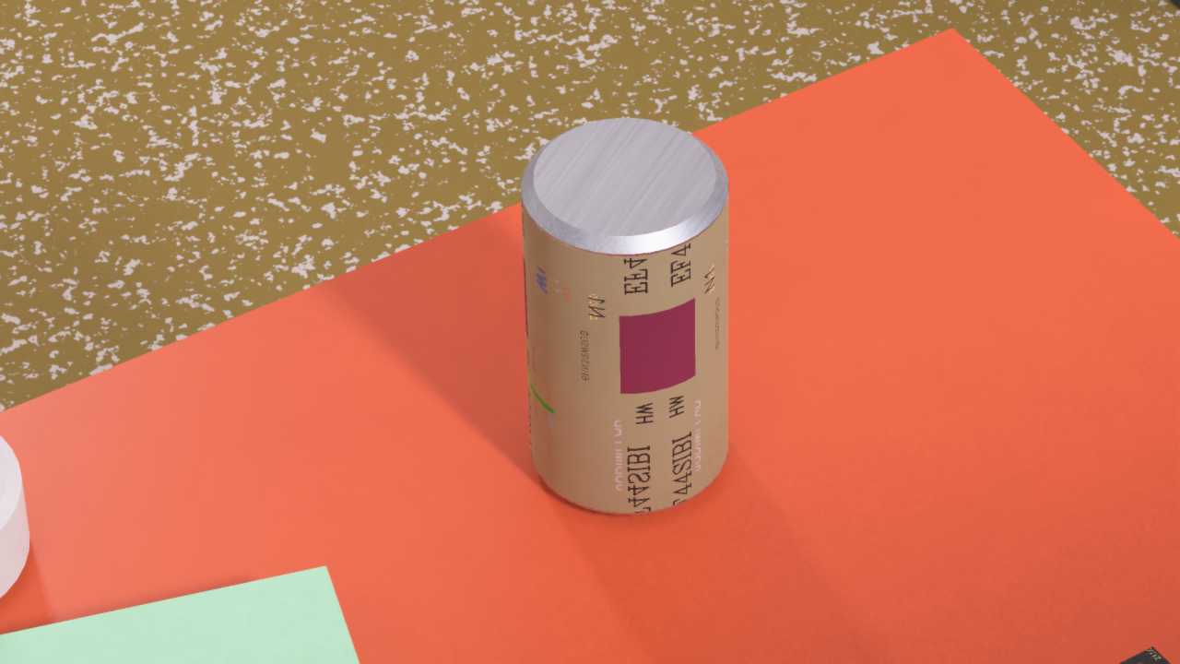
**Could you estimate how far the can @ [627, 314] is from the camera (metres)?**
1.48 m

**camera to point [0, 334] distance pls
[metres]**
2.80 m

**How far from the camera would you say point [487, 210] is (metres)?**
2.87 m

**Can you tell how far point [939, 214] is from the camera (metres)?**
1.65 m

